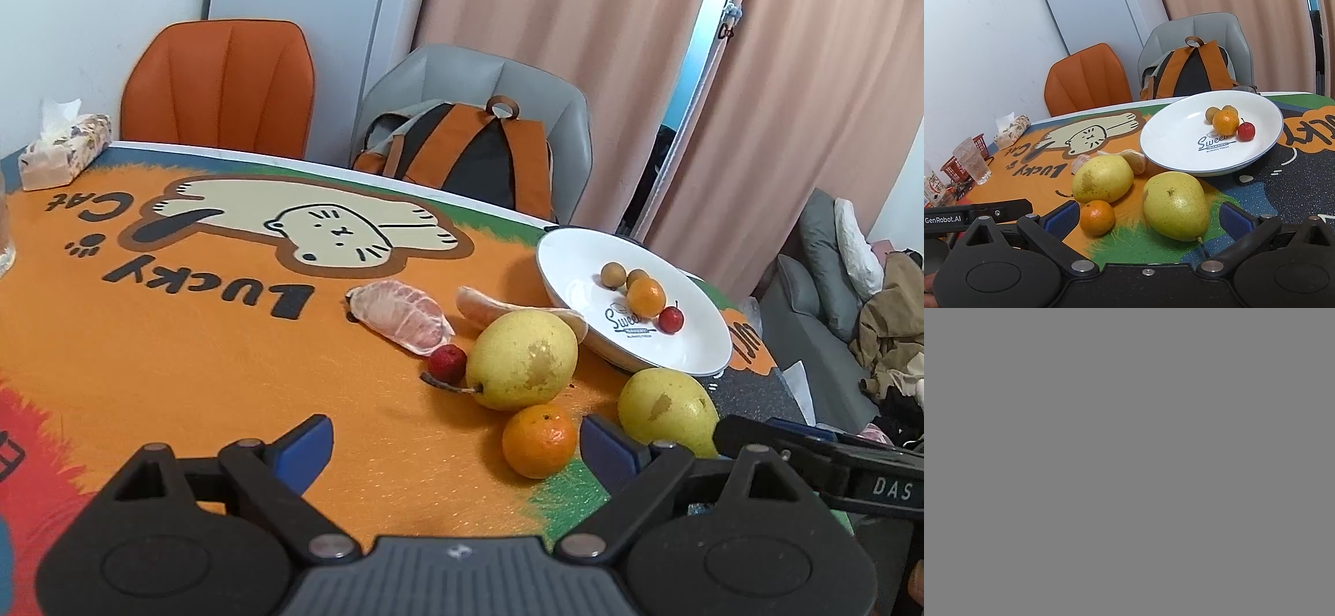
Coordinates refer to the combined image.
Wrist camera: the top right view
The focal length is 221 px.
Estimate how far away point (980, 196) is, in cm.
44.2
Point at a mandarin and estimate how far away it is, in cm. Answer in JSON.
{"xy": [1097, 218], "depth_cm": 23.6}
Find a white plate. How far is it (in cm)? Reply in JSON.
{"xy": [1171, 143], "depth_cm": 33.4}
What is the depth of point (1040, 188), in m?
0.379
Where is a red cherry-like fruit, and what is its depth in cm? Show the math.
Pixel: (1245, 131)
Endpoints: (1245, 121), (1245, 142)
Apparent size = 142 - 121 = 21 px
True size: about 2.8 cm
Depth = focal length * true size / apparent size = 221 * 2.8 / 21 = 29.5 cm
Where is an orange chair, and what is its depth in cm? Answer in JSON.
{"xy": [1086, 79], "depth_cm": 113.3}
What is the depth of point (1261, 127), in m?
0.286
